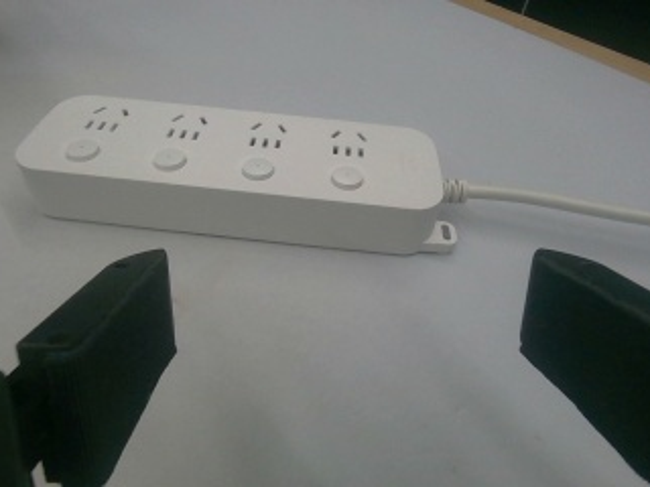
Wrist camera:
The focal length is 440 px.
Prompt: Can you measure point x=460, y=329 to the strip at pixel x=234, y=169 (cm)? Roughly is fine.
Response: around 12 centimetres

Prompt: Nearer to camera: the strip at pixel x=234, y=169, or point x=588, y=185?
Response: the strip at pixel x=234, y=169

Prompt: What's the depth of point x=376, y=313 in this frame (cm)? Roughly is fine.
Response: around 20 centimetres

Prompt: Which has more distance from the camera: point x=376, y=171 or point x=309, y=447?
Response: point x=376, y=171

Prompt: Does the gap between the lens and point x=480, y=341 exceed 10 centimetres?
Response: yes

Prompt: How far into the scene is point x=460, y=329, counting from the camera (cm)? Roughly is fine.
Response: around 20 centimetres

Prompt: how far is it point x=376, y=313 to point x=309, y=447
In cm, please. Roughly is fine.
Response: around 7 centimetres

